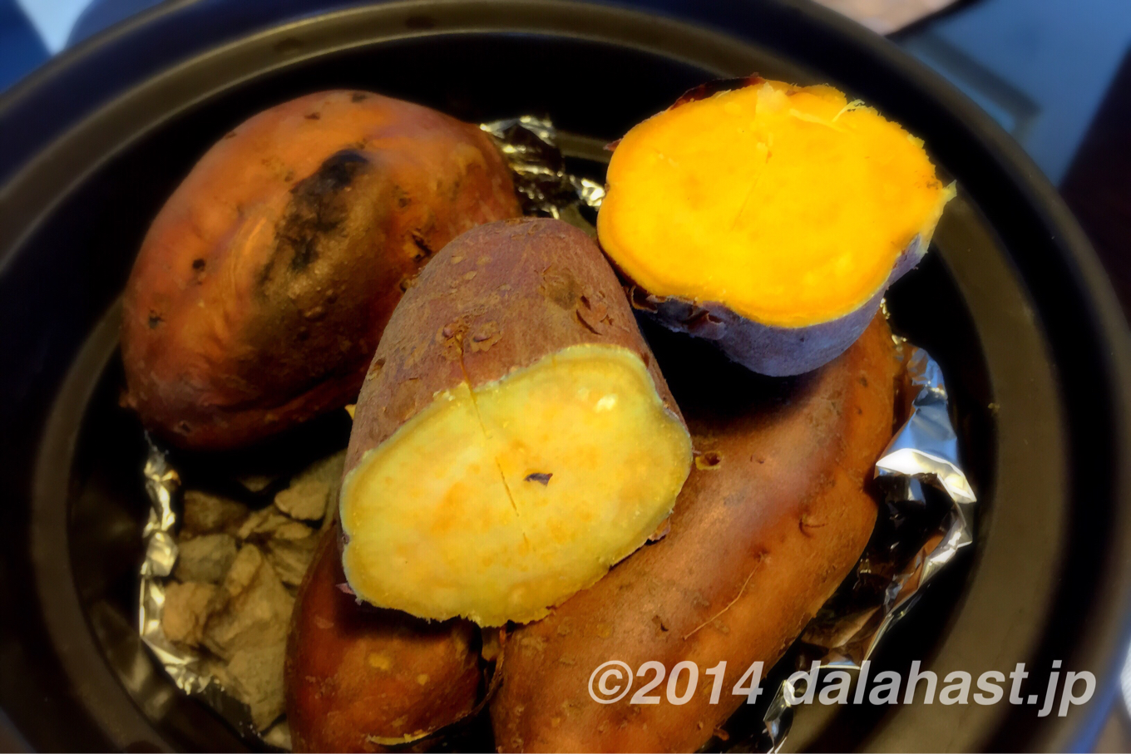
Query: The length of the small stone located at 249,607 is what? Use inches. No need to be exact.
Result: I make the small stone located at 249,607 about 1 in.
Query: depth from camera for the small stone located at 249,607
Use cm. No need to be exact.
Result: Its depth is about 20 cm.
